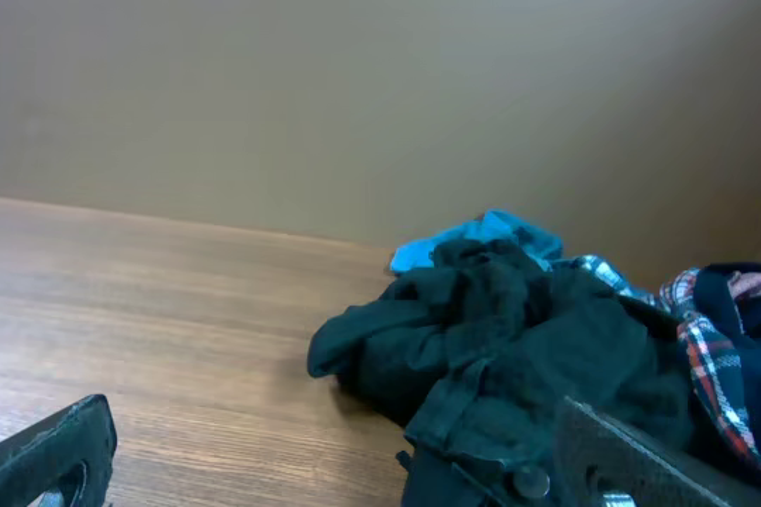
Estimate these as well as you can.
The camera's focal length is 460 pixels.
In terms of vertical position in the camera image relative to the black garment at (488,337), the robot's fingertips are further down.
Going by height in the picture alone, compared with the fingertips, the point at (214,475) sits lower.
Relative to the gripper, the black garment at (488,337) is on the right.
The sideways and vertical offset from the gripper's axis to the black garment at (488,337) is 3.3 in right and 3.5 in down.
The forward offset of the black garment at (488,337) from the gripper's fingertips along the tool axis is 6.1 in.
